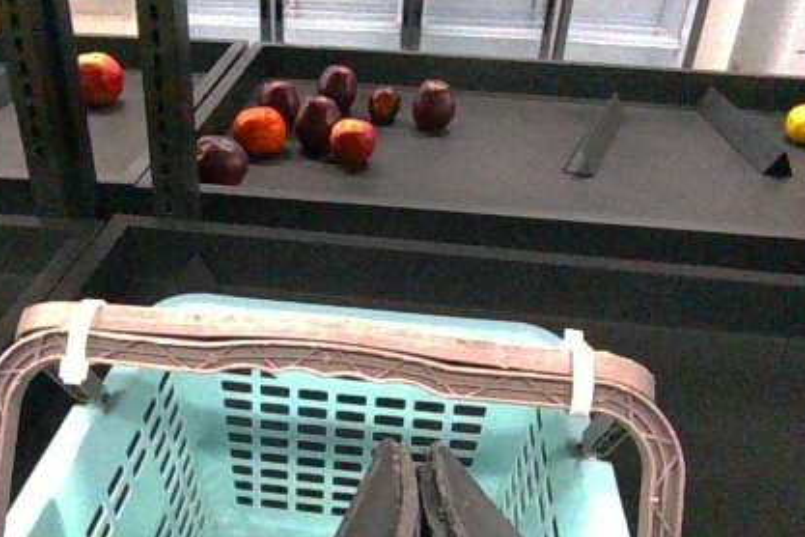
Query: teleop here, will the orange-red fruit seen at <257, 128> fit between the pads at 20 cm open?
Result: yes
Query: Judging from the image, how far is the handle seen at <446, 364> from the orange-red fruit seen at <257, 128> in cm?
Result: approximately 108.8 cm
